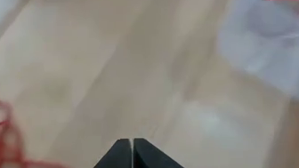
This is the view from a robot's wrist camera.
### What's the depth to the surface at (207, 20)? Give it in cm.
25.0 cm

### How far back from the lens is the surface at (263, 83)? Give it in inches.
9.2 in

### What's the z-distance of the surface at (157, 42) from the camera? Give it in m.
0.239 m

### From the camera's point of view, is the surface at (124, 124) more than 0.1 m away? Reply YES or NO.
YES

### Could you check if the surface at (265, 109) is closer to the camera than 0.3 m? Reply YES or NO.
YES

